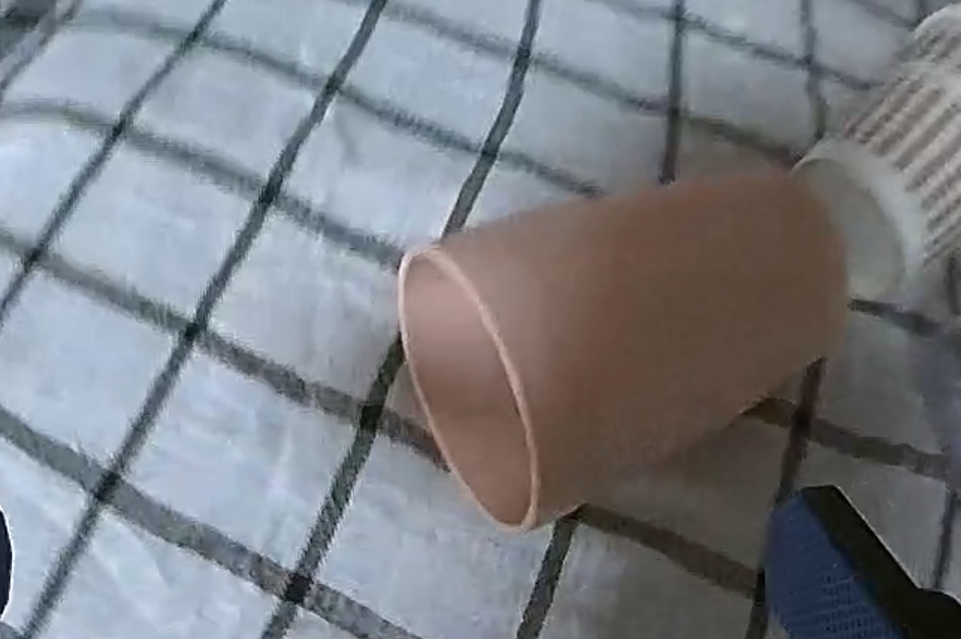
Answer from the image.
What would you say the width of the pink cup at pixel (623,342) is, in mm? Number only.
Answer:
65
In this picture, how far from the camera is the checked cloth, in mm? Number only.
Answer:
300
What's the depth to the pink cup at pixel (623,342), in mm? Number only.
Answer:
197
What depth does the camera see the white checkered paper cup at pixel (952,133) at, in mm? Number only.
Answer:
241
